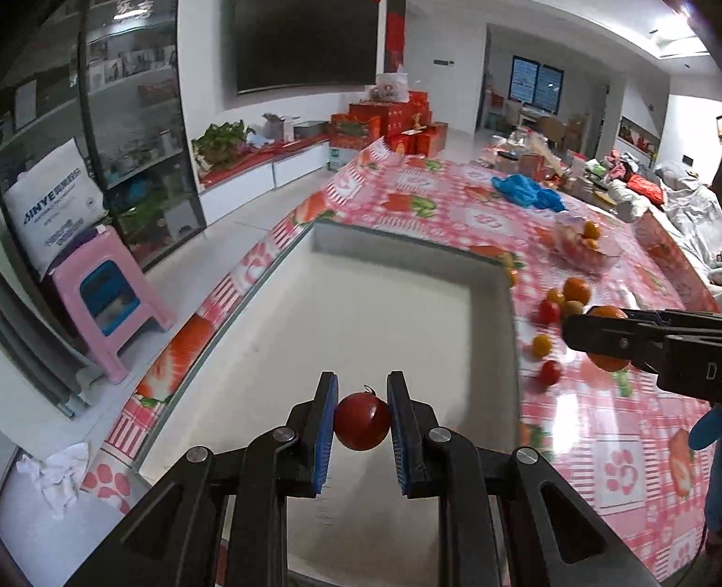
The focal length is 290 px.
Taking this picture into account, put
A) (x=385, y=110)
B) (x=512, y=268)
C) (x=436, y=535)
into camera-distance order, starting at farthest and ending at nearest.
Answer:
(x=385, y=110), (x=512, y=268), (x=436, y=535)

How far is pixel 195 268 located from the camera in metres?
1.190

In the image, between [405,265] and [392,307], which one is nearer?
[392,307]

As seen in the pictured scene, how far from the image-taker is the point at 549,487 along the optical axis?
49 millimetres

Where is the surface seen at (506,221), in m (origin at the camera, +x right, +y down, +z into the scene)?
(0.242, -0.122, 0.424)

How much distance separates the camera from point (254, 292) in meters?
0.225

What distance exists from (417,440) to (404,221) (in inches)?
13.95

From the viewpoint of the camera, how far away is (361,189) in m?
0.471

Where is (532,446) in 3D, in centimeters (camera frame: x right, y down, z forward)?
(12.8, 11.2, 16.2)

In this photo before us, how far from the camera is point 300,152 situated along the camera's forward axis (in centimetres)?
177.4

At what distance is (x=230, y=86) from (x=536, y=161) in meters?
1.760

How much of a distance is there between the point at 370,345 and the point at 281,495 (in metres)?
0.174

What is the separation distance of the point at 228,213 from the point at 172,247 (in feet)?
1.318

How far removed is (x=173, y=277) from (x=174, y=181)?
476mm

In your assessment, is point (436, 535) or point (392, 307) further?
point (392, 307)

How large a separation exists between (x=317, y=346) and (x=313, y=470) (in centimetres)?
16.2

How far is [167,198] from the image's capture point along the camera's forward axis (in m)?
1.114

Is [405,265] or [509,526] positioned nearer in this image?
[509,526]

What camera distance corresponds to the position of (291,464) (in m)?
0.067

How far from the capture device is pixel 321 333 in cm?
23.6

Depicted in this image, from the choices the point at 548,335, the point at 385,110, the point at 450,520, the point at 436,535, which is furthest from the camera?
the point at 385,110

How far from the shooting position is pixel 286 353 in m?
0.218

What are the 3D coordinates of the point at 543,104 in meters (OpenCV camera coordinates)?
(3.886, -4.131, 4.183)
